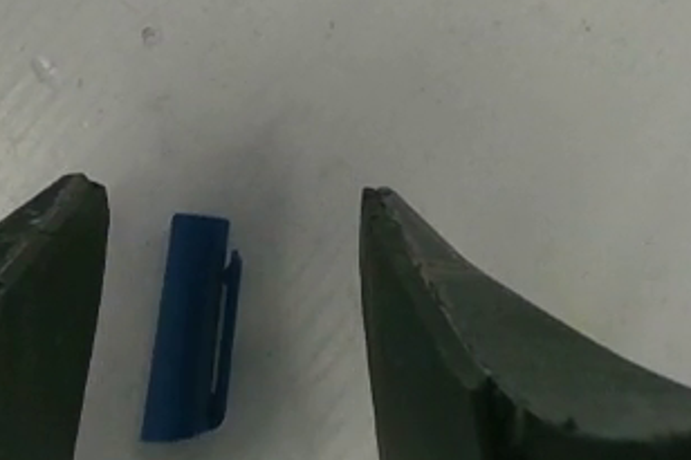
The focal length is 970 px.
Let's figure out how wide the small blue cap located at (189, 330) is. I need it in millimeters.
15 millimeters.
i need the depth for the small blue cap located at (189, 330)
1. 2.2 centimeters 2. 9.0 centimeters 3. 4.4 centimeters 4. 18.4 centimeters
4. 18.4 centimeters
